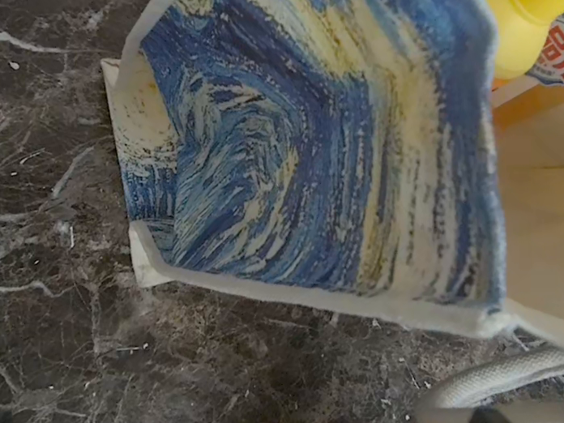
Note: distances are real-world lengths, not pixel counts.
The point at <147, 41> and the point at <351, 122> are 15.7 cm apart.
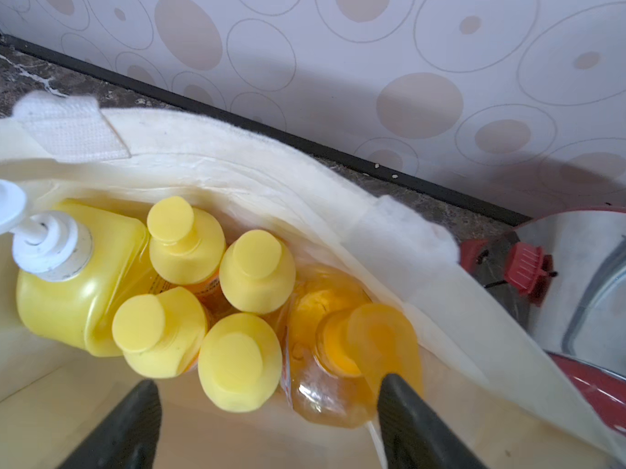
The point at <492, 22> and the point at <260, 36> are 25.6 cm apart.
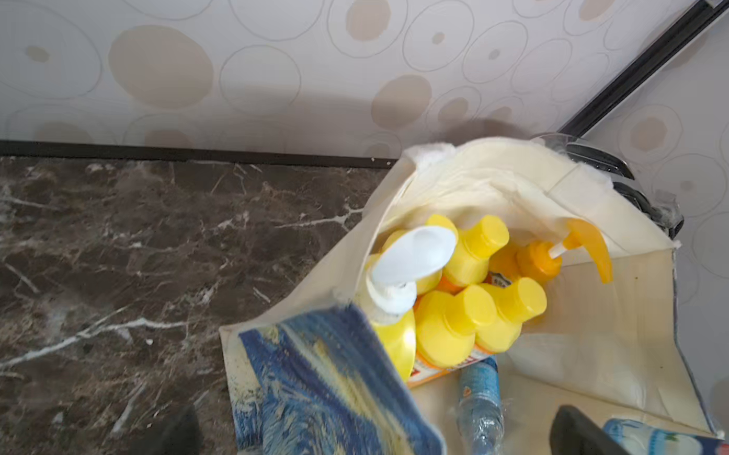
The point at <512, 92> and the point at <496, 438> are 52.6 cm apart.
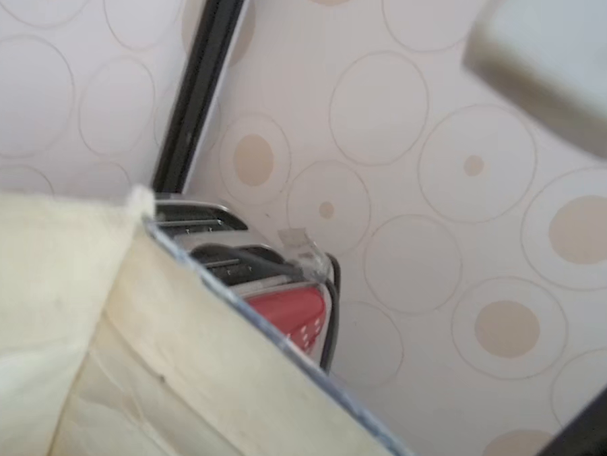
The point at <279, 99> and the point at <403, 251> are 21.7 cm apart.
